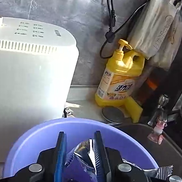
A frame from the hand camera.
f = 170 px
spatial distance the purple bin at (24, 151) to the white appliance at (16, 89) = 88 mm.
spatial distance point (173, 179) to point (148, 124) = 560 mm.
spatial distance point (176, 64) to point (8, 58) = 622 mm.
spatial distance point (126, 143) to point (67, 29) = 347 mm.
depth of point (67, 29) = 445 mm.
